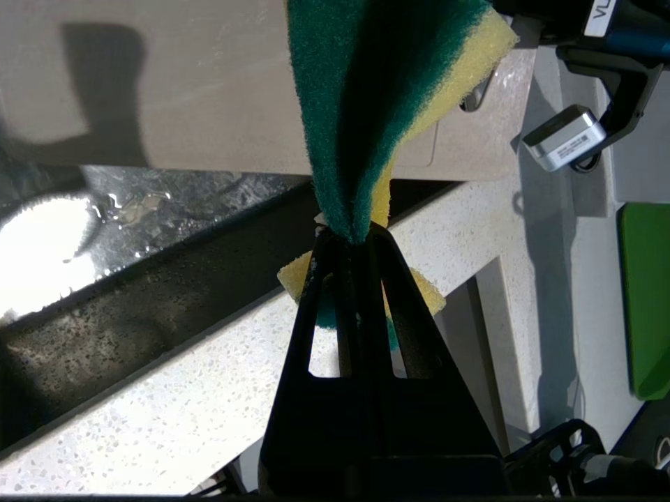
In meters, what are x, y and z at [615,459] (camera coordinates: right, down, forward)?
(0.351, 0.262, 0.579)

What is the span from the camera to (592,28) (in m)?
0.26

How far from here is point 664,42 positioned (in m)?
0.26

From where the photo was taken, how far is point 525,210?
568mm

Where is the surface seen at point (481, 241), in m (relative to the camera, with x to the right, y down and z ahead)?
(0.161, -0.010, 0.512)

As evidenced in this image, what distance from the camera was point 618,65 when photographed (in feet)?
0.91

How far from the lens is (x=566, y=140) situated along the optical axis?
0.973 feet

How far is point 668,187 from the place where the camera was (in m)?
0.53

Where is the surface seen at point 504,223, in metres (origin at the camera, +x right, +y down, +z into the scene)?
(0.195, -0.032, 0.537)

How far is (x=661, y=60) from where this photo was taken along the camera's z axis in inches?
10.62

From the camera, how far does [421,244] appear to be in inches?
17.67

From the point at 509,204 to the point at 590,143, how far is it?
0.25 metres

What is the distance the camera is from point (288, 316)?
14.05 inches
